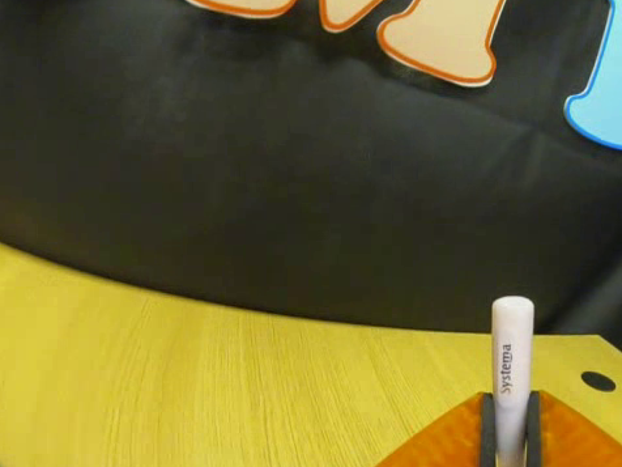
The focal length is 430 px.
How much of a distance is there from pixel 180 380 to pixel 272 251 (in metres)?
0.183

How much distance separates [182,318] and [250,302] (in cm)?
8.7

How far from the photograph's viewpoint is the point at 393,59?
0.374 m

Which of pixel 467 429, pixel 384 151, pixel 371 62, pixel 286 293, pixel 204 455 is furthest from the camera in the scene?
pixel 286 293

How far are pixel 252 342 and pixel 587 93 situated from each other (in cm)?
51.5

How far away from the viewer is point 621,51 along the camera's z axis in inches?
14.95

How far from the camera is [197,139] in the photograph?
1.284 ft

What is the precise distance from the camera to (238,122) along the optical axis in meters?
0.389

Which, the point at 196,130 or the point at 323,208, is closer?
the point at 196,130

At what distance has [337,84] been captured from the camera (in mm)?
381

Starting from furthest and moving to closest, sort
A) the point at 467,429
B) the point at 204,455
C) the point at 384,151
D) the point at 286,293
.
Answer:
the point at 286,293, the point at 384,151, the point at 204,455, the point at 467,429

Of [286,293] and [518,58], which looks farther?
[286,293]

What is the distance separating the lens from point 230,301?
0.485m

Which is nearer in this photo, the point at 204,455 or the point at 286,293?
the point at 204,455

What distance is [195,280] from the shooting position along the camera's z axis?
0.465 m

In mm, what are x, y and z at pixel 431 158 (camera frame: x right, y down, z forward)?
(126, -91, 426)

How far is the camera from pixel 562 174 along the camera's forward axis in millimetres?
447

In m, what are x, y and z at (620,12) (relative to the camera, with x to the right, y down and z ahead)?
(0.352, -0.337, 0.356)

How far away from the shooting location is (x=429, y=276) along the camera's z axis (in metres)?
0.495

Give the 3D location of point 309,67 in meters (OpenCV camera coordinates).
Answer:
(-0.015, -0.171, 0.371)

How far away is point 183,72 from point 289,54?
104mm

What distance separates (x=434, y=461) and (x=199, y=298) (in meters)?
0.422

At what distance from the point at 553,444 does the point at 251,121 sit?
1.227ft
